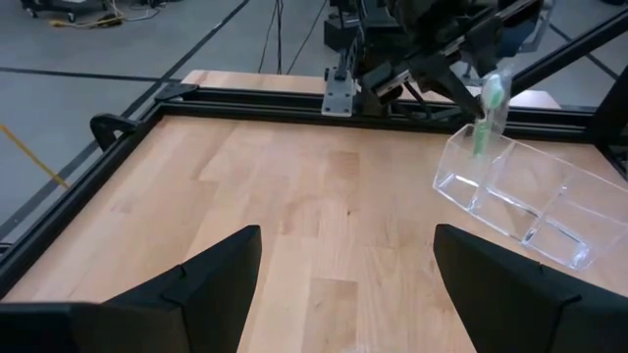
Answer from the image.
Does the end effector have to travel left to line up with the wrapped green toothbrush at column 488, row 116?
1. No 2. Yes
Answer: 1
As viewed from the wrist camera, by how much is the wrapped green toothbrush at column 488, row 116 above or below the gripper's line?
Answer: Up: 0.8 centimetres
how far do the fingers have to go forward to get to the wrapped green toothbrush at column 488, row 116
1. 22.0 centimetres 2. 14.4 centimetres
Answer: 1
